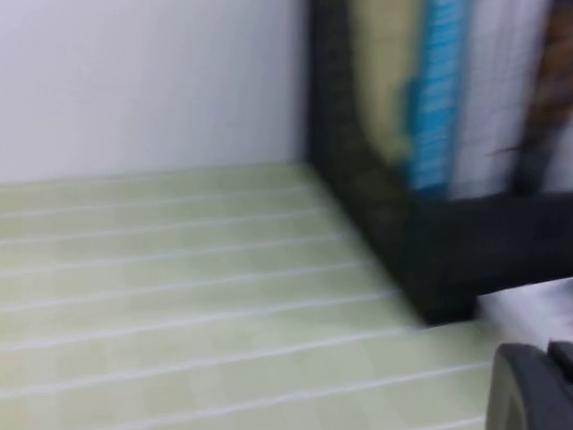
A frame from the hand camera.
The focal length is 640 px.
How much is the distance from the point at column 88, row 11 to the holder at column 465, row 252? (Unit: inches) 14.1 in.
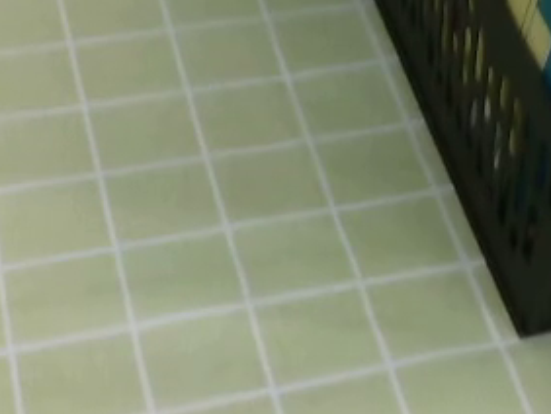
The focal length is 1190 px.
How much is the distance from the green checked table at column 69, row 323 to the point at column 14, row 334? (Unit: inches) 0.9 in.
